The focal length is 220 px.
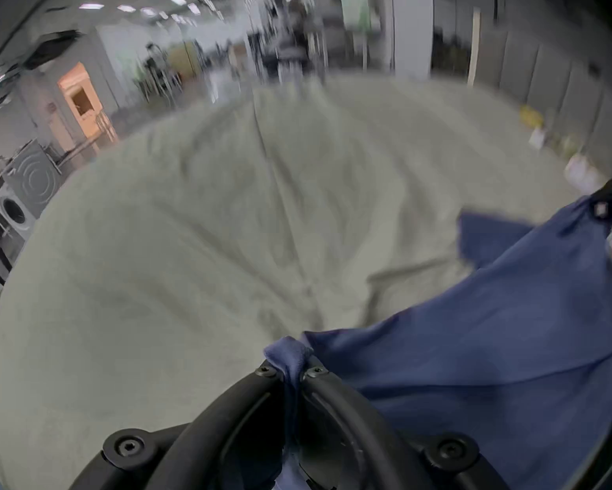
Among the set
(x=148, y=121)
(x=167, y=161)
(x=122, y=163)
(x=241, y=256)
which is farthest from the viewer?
(x=148, y=121)

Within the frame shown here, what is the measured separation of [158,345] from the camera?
0.152 meters

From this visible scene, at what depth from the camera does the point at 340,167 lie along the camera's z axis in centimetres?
26.9

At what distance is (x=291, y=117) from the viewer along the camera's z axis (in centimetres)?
38.7

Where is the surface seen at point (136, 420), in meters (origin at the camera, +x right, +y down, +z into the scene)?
(-0.139, 0.143, 0.109)

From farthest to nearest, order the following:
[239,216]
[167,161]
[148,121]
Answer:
[148,121], [167,161], [239,216]

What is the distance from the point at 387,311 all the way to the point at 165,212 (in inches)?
10.97

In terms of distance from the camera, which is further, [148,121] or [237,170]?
[148,121]

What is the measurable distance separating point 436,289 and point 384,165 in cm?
17.0

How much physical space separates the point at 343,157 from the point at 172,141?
1.273 feet

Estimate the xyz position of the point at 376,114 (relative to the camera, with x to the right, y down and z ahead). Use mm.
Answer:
(138, -251, 375)

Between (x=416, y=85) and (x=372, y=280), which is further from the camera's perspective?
(x=416, y=85)

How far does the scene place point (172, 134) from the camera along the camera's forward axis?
446mm

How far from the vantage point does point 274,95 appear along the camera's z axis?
0.503 m

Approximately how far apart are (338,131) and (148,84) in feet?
20.922

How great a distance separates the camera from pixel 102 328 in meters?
0.160

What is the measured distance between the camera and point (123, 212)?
274 mm

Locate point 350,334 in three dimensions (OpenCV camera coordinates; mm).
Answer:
(29, 56, 132)

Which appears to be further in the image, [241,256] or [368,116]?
[368,116]

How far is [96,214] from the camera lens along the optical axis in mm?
292

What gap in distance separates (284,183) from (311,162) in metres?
0.054

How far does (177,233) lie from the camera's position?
227mm

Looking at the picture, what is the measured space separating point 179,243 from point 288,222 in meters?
0.121
